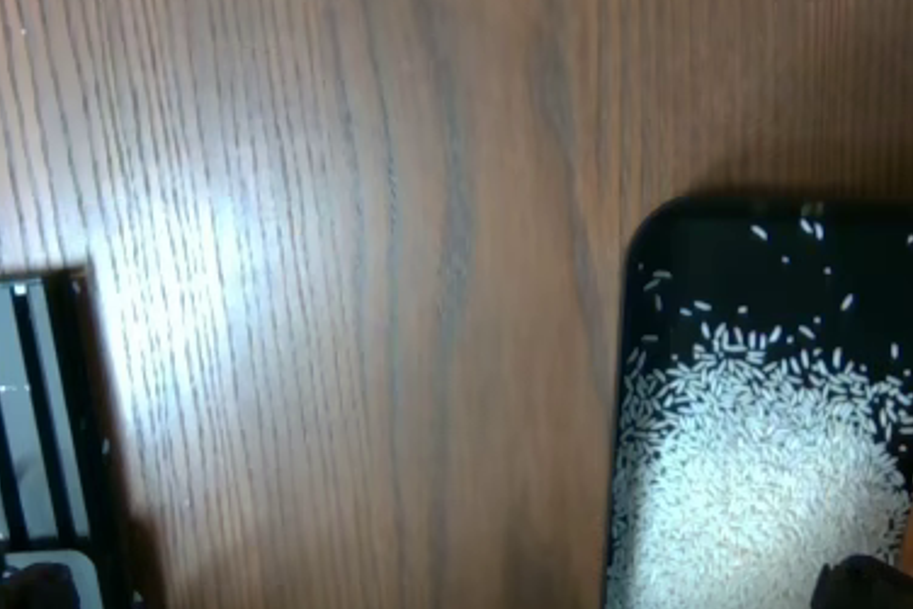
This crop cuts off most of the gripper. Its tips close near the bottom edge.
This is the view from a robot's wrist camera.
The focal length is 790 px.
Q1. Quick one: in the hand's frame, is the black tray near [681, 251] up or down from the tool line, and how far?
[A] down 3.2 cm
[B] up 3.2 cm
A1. A

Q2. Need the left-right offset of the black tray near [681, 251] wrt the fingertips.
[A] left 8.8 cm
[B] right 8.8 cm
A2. B

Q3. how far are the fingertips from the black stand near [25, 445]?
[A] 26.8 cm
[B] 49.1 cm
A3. A

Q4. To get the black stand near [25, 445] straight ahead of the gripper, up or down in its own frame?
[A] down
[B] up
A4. A

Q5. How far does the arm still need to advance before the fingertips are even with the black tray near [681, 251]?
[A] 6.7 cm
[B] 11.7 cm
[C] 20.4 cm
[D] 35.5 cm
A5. C

